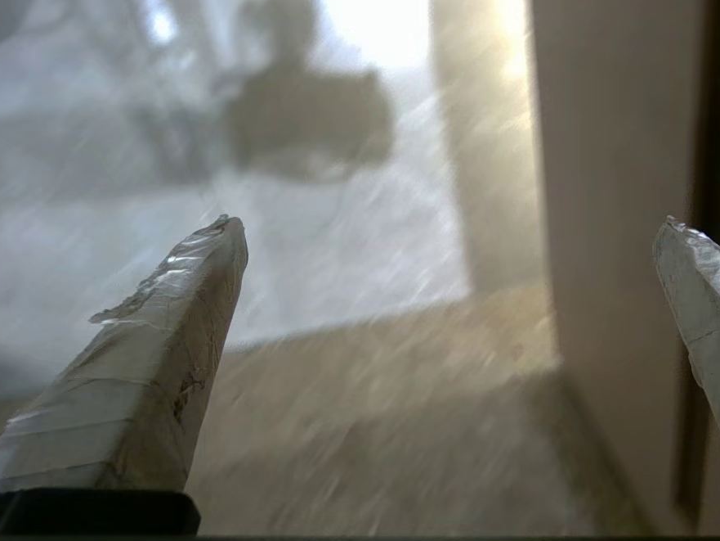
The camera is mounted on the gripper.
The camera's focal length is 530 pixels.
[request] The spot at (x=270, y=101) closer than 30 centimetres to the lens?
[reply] no
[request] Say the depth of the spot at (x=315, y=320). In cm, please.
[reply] 88.1
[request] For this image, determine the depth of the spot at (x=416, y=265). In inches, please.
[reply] 33.0
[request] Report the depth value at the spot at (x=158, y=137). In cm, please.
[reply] 74.9
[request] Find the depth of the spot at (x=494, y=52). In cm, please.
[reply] 68.5
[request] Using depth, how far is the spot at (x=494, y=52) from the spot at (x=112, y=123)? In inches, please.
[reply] 20.4
